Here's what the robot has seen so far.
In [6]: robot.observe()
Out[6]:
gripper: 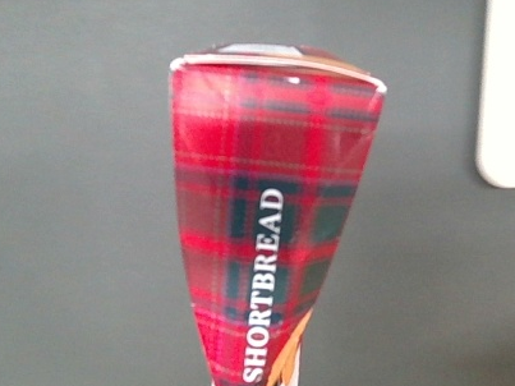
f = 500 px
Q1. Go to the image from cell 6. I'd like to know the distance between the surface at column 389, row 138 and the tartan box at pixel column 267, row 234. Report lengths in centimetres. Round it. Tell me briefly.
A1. My estimate is 42cm.

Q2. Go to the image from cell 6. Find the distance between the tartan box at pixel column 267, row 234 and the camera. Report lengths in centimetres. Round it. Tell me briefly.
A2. The camera is 10cm from the tartan box at pixel column 267, row 234.

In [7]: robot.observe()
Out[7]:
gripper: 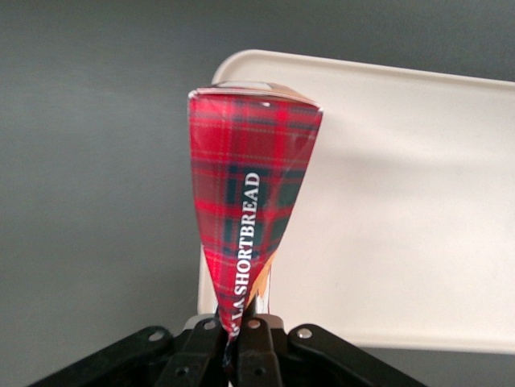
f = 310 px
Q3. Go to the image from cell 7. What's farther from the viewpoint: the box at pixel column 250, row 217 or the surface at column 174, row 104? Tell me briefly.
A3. That would be the surface at column 174, row 104.

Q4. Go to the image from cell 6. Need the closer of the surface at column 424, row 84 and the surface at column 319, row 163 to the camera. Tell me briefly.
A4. The surface at column 319, row 163, I think.

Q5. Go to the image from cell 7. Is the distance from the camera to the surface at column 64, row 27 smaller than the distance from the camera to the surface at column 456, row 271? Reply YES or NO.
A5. YES

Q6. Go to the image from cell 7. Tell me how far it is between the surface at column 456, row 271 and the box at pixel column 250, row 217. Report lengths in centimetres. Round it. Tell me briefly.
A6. The distance is about 31cm.

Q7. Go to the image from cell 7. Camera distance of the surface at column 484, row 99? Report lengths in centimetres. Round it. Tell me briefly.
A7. Approximately 28cm.

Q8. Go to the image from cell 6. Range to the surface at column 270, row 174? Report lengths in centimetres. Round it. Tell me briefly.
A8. I'd estimate 10cm.

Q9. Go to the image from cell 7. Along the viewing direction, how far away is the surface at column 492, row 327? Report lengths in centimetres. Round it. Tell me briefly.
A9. The surface at column 492, row 327 sits about 34cm away.

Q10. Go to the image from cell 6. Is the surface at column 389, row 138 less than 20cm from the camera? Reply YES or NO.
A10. NO

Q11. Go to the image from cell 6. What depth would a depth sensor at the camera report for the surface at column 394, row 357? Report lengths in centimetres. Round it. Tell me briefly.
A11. That's 55cm.

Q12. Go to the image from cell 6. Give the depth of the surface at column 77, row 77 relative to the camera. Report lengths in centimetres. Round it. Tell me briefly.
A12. Approximately 49cm.

